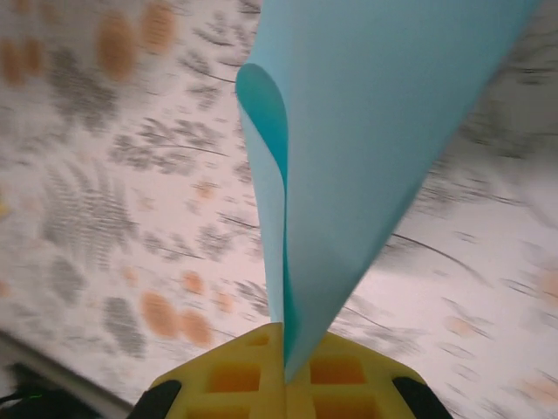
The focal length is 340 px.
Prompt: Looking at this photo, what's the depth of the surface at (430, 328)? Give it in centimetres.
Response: 15.7 cm

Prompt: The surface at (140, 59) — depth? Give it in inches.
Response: 8.2 in

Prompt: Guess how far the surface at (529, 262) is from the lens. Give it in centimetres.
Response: 13.0 cm

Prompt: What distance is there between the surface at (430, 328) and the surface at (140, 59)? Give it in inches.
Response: 8.7 in

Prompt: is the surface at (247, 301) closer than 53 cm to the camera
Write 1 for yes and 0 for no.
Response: 1

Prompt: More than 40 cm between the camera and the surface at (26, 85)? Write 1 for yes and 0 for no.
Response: 0

